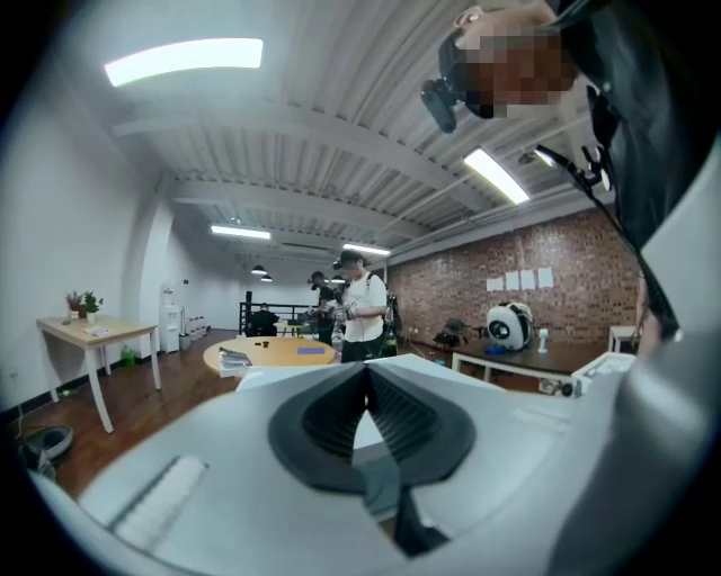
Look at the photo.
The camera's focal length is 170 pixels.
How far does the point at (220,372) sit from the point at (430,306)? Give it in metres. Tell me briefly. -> The 3D distance between the point at (430,306) and the point at (220,372) comes to 3.762 metres.
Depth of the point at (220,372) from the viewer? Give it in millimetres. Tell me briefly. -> The camera is separated from the point at (220,372) by 635 millimetres.
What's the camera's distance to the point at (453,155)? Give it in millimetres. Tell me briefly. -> The point at (453,155) is at a depth of 1631 millimetres.
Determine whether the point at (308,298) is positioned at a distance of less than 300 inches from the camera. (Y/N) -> Y
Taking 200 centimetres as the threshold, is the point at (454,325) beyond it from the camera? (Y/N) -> Y
